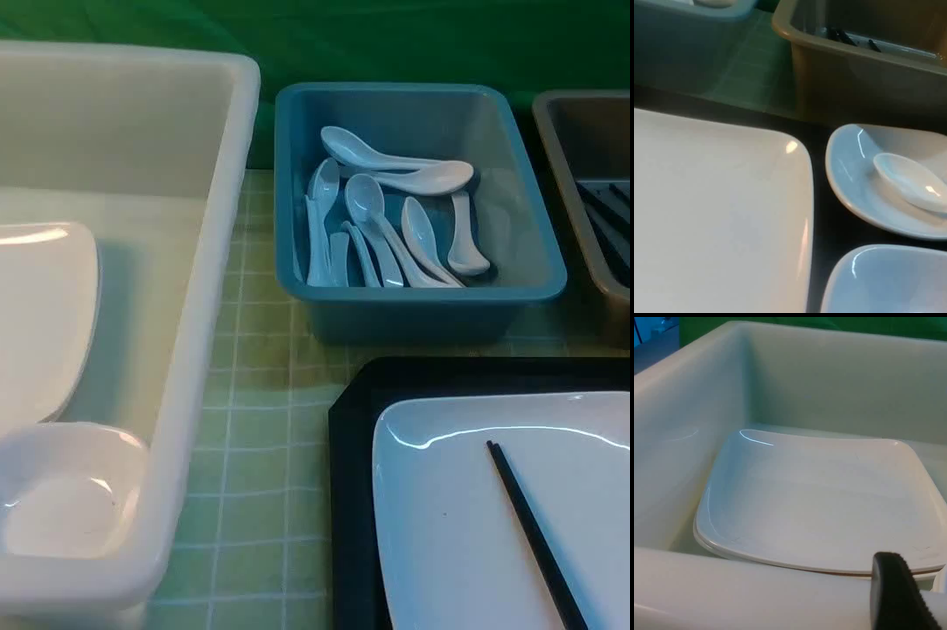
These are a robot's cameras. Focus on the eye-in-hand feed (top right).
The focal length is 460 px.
The spoon at (934, 194) is at a depth of 33 cm.
The range offset of the spot at pixel (807, 109) beyond the spot at pixel (637, 180) is 9 cm.
From the viewpoint of this photo, the spot at pixel (817, 96) is 39 cm away.
The actual distance between the spot at pixel (941, 171) and the spoon at (934, 194) is close to 4 cm.
Measured from the camera, the farther of the spot at pixel (788, 292) and the spot at pixel (941, 171) is the spot at pixel (941, 171).
In camera coordinates, the spot at pixel (897, 93) has a depth of 37 cm.
In this image, the depth of the spot at pixel (709, 29) is roughly 38 cm.
